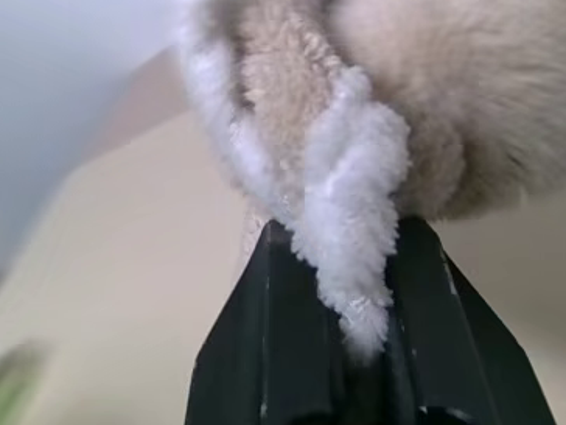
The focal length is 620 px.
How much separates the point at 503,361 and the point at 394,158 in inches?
0.93

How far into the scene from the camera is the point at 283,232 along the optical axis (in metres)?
0.070

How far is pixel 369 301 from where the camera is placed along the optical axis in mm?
65

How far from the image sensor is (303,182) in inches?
2.76

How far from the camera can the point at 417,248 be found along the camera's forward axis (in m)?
0.068

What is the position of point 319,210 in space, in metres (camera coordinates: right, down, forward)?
(0.004, 0.000, 0.068)

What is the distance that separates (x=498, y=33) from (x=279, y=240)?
0.134 ft

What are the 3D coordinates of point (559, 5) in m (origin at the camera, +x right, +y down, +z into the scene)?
(0.036, -0.027, 0.078)

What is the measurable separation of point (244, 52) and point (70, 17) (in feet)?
2.689

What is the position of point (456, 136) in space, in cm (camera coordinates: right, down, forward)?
(2.3, -1.0, 8.0)

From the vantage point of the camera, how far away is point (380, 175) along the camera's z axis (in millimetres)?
68

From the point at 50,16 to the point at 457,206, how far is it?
0.851 meters

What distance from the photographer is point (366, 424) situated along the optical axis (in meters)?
0.065

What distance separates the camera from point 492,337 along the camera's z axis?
0.064 metres

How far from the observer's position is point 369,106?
70 millimetres

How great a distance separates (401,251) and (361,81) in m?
0.021

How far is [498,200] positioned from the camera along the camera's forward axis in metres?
0.083
